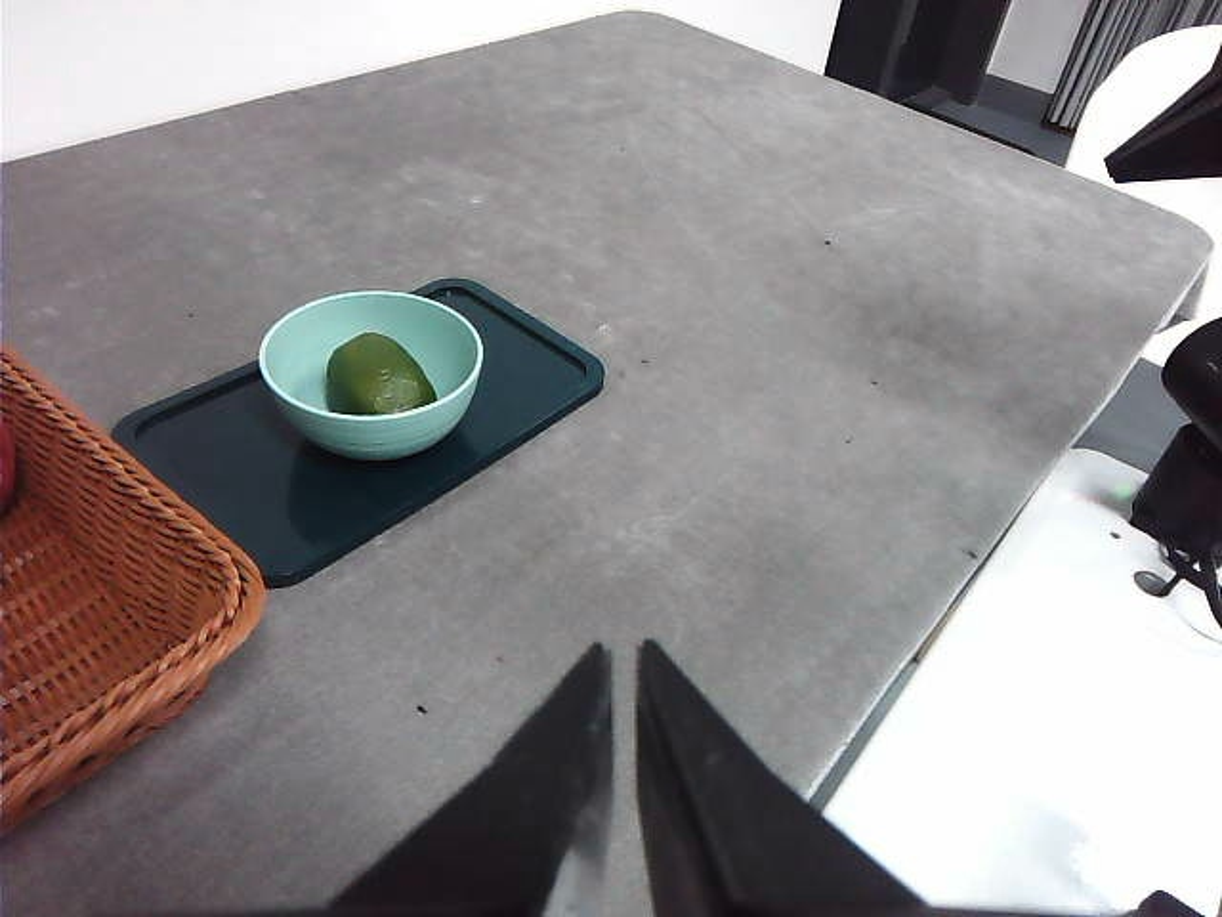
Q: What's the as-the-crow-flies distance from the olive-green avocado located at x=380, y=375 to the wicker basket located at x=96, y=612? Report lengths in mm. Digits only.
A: 183
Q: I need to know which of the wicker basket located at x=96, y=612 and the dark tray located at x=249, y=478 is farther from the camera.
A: dark tray
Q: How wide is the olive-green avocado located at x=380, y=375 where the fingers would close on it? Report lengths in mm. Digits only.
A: 54
